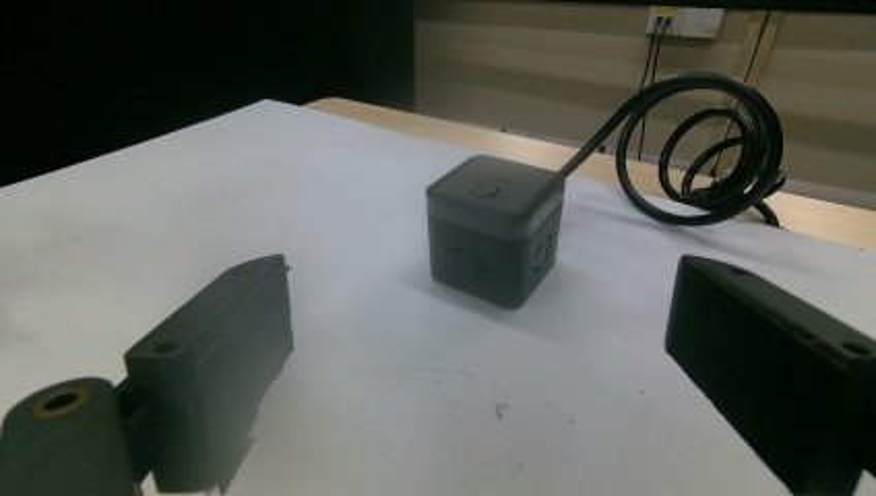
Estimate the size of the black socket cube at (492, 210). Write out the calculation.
Physical size ≈ 7.9 cm
Edges: (476, 297), (503, 159)
Apparent size = √((503 - 476)² + (297 - 159)²) = 141 px
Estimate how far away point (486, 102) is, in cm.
159.5
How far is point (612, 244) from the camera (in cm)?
28.4
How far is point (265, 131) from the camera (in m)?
0.478
